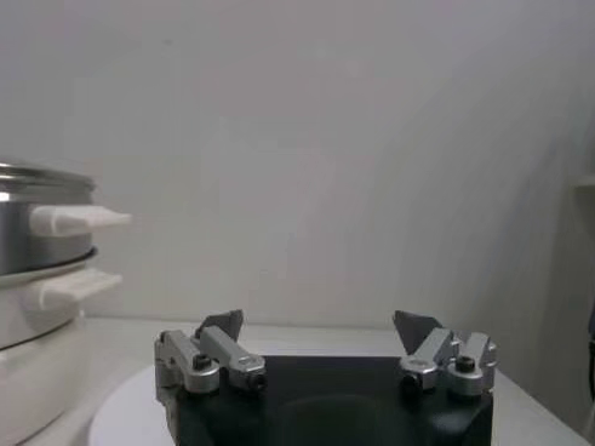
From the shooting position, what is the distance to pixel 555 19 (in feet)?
2.154

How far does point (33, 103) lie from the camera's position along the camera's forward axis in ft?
2.115

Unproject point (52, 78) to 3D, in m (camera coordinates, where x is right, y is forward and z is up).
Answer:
(-0.396, 0.642, 0.234)

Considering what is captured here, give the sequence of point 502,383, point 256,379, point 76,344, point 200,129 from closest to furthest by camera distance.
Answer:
point 256,379
point 76,344
point 502,383
point 200,129

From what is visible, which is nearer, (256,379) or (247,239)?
(256,379)

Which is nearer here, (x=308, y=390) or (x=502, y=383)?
(x=308, y=390)

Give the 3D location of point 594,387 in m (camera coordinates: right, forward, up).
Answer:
(0.403, 0.529, -0.223)

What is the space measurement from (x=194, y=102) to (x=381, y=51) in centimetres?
31.8

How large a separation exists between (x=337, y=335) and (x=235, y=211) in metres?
0.263

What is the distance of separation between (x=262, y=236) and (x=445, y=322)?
356 millimetres

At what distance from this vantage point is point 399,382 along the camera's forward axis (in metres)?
0.147

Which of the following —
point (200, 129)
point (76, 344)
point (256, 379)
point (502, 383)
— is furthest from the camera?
point (200, 129)

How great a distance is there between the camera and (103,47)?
63.9 cm

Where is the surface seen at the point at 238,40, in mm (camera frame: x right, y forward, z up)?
(-96, 643, 295)

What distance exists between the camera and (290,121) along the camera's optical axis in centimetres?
65.6

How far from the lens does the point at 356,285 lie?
0.683m

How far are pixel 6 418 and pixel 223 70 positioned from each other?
53.5 cm

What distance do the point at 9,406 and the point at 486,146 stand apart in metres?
0.711

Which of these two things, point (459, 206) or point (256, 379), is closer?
point (256, 379)

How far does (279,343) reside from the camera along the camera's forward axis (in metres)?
0.588

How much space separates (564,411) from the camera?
0.720m

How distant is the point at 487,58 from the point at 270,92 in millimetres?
368

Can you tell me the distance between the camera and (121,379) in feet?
1.480
